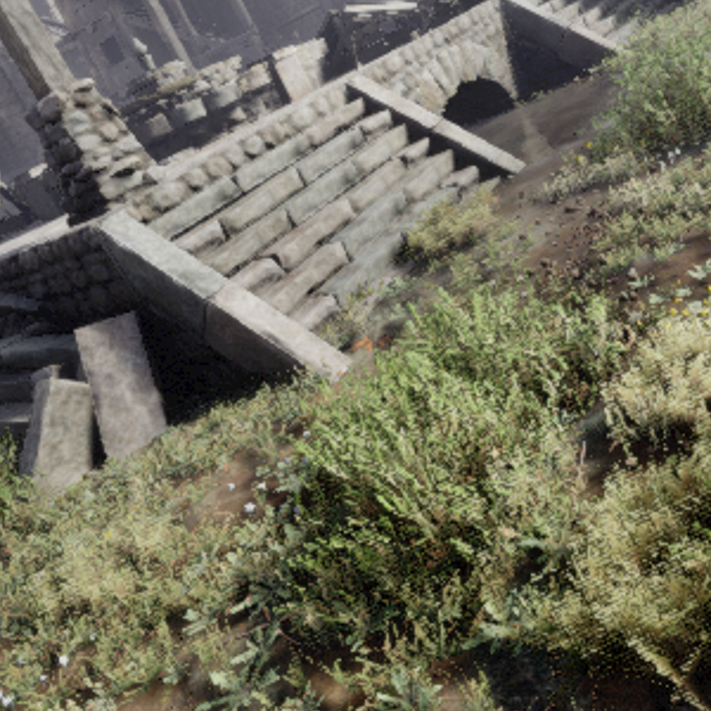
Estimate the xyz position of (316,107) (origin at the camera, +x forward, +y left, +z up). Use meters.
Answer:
(8.19, 0.43, 2.79)

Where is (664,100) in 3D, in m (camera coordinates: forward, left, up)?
(6.11, -2.68, 2.21)

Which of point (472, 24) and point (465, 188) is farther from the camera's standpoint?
point (472, 24)

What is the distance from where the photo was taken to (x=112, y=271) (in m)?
6.49

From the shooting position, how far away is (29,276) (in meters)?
7.36

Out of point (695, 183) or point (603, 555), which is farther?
point (695, 183)

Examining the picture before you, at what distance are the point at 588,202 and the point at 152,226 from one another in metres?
3.72

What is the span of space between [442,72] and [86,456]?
6755mm

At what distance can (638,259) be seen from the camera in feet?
16.1

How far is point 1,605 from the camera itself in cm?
499

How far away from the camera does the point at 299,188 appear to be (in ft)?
24.3

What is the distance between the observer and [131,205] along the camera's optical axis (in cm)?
657

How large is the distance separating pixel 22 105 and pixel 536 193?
31.4 metres

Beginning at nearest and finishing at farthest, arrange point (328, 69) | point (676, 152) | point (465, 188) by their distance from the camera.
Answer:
point (676, 152), point (465, 188), point (328, 69)

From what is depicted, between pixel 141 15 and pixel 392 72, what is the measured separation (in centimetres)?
2436

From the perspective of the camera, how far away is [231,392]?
6326 mm

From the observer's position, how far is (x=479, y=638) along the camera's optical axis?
2.85 meters

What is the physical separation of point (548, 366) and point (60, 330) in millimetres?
5012

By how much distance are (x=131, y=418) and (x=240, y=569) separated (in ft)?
8.69

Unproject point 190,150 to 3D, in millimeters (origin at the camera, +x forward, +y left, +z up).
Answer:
(11394, 2475, 3162)

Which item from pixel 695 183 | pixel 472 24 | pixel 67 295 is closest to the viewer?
pixel 695 183

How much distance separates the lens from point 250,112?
1160 centimetres

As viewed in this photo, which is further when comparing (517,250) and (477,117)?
(477,117)
